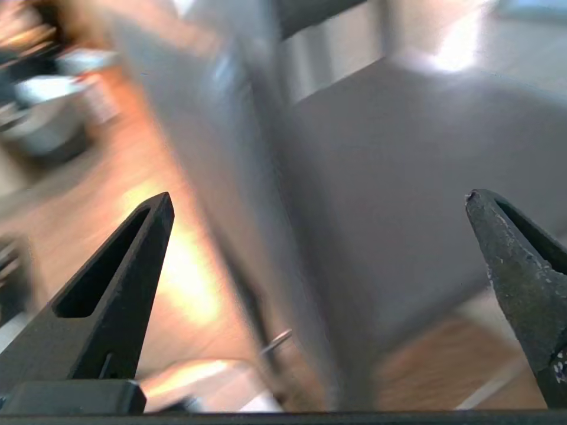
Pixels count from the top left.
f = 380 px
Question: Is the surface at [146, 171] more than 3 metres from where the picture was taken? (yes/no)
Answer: no

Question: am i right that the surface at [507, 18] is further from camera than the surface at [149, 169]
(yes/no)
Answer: yes

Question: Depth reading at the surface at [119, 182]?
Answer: about 1.66 metres

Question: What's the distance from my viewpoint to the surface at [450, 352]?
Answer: about 0.78 metres

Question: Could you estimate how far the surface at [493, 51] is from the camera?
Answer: about 1.79 metres

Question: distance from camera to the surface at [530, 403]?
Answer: about 0.69 metres

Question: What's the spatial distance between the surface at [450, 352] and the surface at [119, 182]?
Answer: about 1.44 metres

